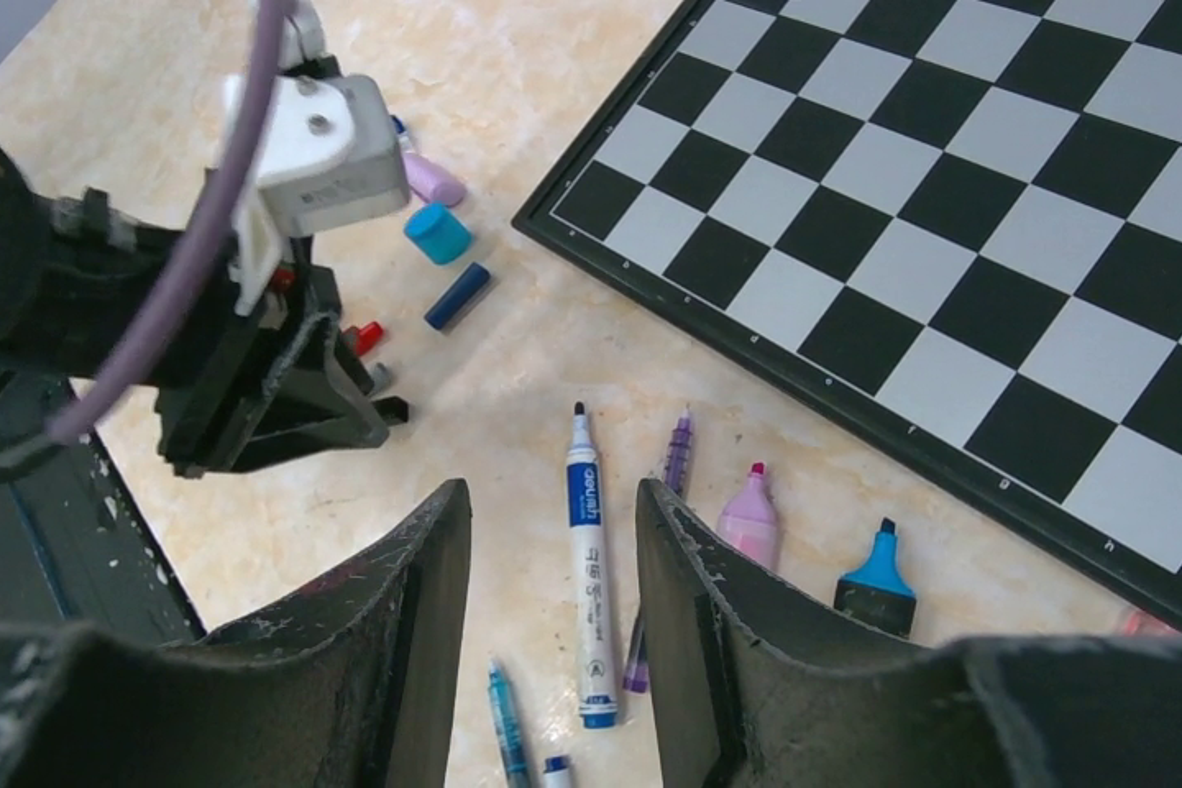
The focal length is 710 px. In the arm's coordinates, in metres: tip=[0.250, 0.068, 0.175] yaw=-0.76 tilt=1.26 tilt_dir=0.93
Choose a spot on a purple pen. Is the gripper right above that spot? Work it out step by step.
Purple pen: pixel (682, 439)
Where the gripper would land: (683, 580)
Gap right in the picture ≈ 0.001 m
Gap up in the picture ≈ 0.062 m
Picture right, in the arm's axes = (cos(yaw), sin(yaw)) = (cos(-0.76), sin(-0.76)) = (0.725, -0.689)
Picture up, in the arm's axes = (-sin(yaw), cos(yaw)) = (0.689, 0.725)
Move = gap right × picture right + gap up × picture up = 0.001 × (0.725, -0.689) + 0.062 × (0.689, 0.725) = (0.043, 0.044) m
New position = tip + move = (0.250, 0.068) + (0.043, 0.044) = (0.293, 0.112) m
Length of the move = √(0.043² + 0.044²) = 0.062 m
Lined up (within 0.02 m)? 0.062 ≥ 0.02, so no
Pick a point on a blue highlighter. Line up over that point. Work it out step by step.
Blue highlighter: pixel (875, 598)
Where the gripper would land: (683, 580)
Gap right in the picture ≈ 0.070 m
Gap up in the picture ≈ -0.010 m
Picture right, in the arm's axes = (cos(yaw), sin(yaw)) = (cos(-0.76), sin(-0.76)) = (0.725, -0.689)
Picture up, in the arm's axes = (-sin(yaw), cos(yaw)) = (0.689, 0.725)
Move = gap right × picture right + gap up × picture up = 0.070 × (0.725, -0.689) + (-0.010) × (0.689, 0.725) = (0.044, -0.055) m
New position = tip + move = (0.250, 0.068) + (0.044, -0.055) = (0.294, 0.013) m
Length of the move = √(0.044² + (-0.055)²) = 0.070 m
Lined up already (within 0.02 m)? 0.070 ≥ 0.02, so no
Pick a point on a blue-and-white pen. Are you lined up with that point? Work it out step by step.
Blue-and-white pen: pixel (585, 475)
Where the gripper would land: (683, 580)
Gap right in the picture ≈ -0.042 m
Gap up in the picture ≈ 0.047 m
Picture right, in the arm's axes = (cos(yaw), sin(yaw)) = (cos(-0.76), sin(-0.76)) = (0.725, -0.689)
Picture up, in the arm's axes = (-sin(yaw), cos(yaw)) = (0.689, 0.725)
Move = gap right × picture right + gap up × picture up = -0.042 × (0.725, -0.689) + 0.047 × (0.689, 0.725) = (0.002, 0.063) m
New position = tip + move = (0.250, 0.068) + (0.002, 0.063) = (0.252, 0.131) m
Length of the move = √(0.002² + 0.063²) = 0.063 m
Lined up (within 0.02 m)? 0.063 ≥ 0.02, so no
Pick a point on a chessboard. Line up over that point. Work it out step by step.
Chessboard: pixel (923, 196)
Where the gripper would land: (683, 580)
Gap right in the picture ≈ 0.110 m
Gap up in the picture ≈ 0.149 m
Picture right, in the arm's axes = (cos(yaw), sin(yaw)) = (cos(-0.76), sin(-0.76)) = (0.725, -0.689)
Picture up, in the arm's axes = (-sin(yaw), cos(yaw)) = (0.689, 0.725)
Move = gap right × picture right + gap up × picture up = 0.110 × (0.725, -0.689) + 0.149 × (0.689, 0.725) = (0.182, 0.032) m
New position = tip + move = (0.250, 0.068) + (0.182, 0.032) = (0.432, 0.100) m
Length of the move = √(0.182² + 0.032²) = 0.185 m
Lined up already (within 0.02 m)? 0.185 ≥ 0.02, so no
